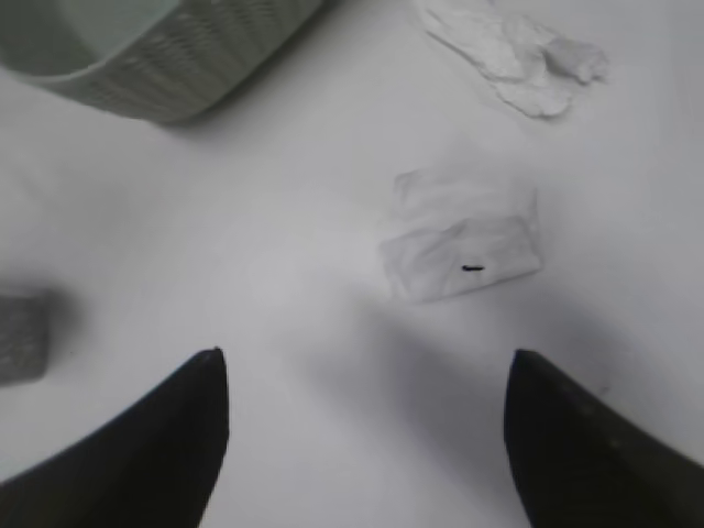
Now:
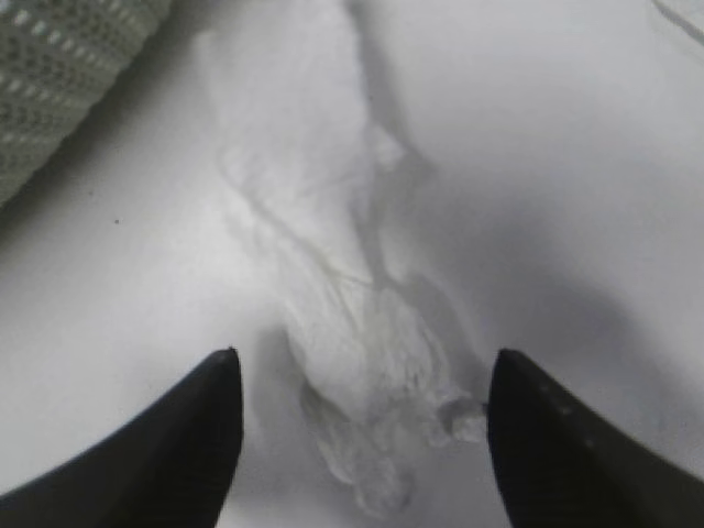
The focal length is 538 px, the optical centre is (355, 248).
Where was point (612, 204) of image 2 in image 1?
out of view
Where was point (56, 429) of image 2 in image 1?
[350, 135]
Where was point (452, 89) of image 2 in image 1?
out of view
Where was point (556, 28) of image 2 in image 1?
out of view
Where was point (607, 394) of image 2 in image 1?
[665, 80]
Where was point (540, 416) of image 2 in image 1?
on the gripper
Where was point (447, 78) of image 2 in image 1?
out of view
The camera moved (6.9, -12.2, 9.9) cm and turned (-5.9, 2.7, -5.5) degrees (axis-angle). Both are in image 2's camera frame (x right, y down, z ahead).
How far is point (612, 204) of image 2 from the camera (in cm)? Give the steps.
Same point in image 1: out of view, so can't triangulate
Estimated depth ≈ 13.6 cm
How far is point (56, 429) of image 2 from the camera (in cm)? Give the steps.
Same point in image 1: (350, 135)
Lens distortion: small
With the camera's turn undone = (350, 135) rotated by (5.9, -2.7, 5.5) degrees = (338, 74)
Parallax in y = 74 - 429 = -355 px
Pixels from centre = 74 - 248 = -174 px
Depth = (focal length * move down - pixels from centre * move ahead) / parallax = (538 * (-12.2) - (-174) * 9.9) / (-355) = (-6563.6 - (-1722.6)) / (-355) = -4841 / (-355) = 13.6 cm
